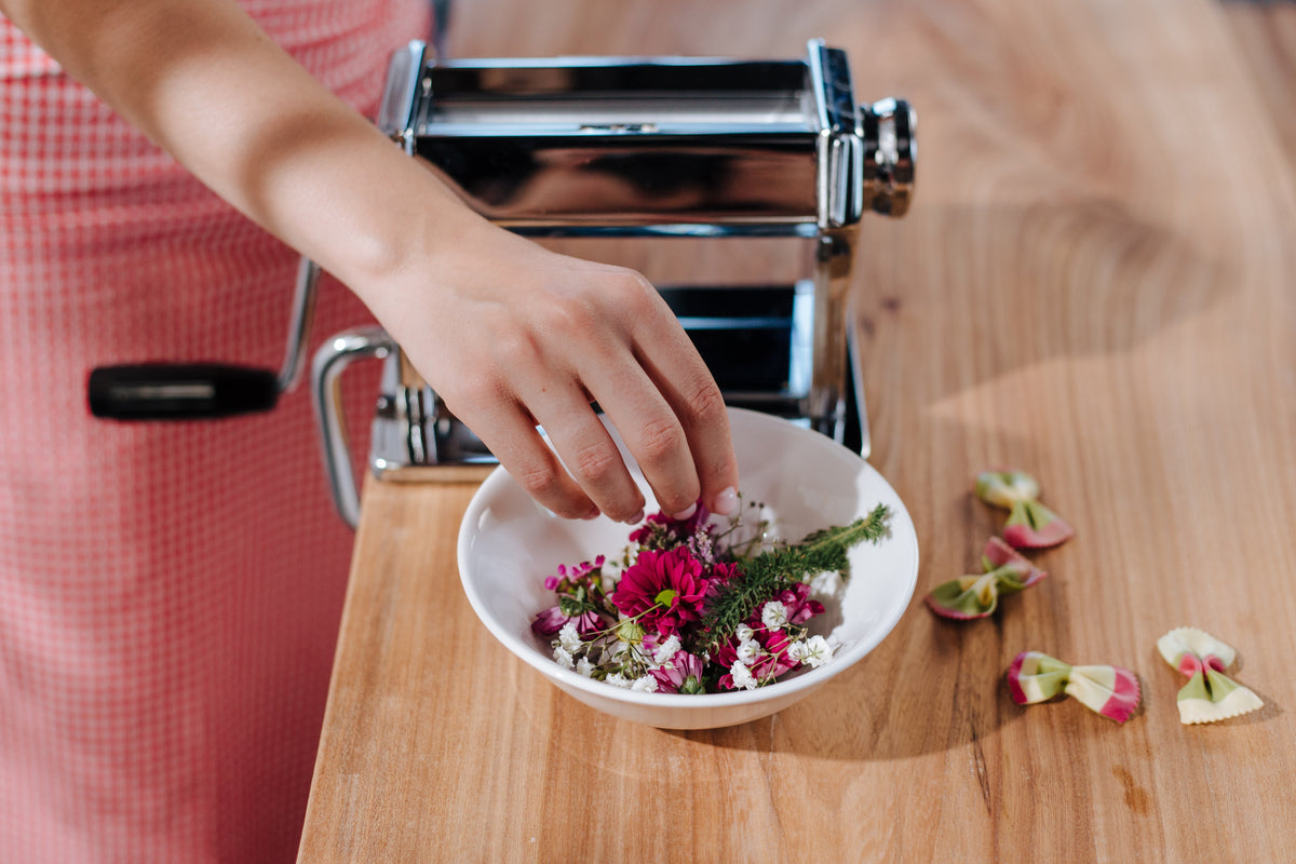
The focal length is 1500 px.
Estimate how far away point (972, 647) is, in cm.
58.3
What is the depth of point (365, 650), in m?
0.582
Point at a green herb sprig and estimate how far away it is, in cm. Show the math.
Position in the image: (788, 570)
Opposite edges: (702, 622), (889, 511)
Apparent size = √((889 - 702)² + (622 - 511)²) = 217 px
Physical size ≈ 7.9 cm
Depth = focal length × physical size / apparent size = 1500 × 7.9 / 217 = 54.6 cm
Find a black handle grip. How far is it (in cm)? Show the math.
Position in the image: (180, 391)
Opposite edges: (90, 393), (278, 389)
Apparent size = √((278 - 90)² + (393 - 389)²) = 188 px
Physical size ≈ 7.9 cm
Depth = focal length × physical size / apparent size = 1500 × 7.9 / 188 = 63.0 cm
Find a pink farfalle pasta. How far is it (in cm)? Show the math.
Position in the image: (1075, 684)
Opposite edges: (1009, 673), (1139, 697)
Apparent size = √((1139 - 1009)² + (697 - 673)²) = 132 px
Physical size ≈ 4.9 cm
Depth = focal length × physical size / apparent size = 1500 × 4.9 / 132 = 55.7 cm
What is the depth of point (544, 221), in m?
0.605
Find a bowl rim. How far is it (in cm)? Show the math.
Position in the image: (693, 699)
Opposite edges: (475, 609), (915, 585)
Apparent size = √((915 - 475)² + (609 - 585)²) = 441 px
Physical size ≈ 14.7 cm
Depth = focal length × physical size / apparent size = 1500 × 14.7 / 441 = 50.0 cm
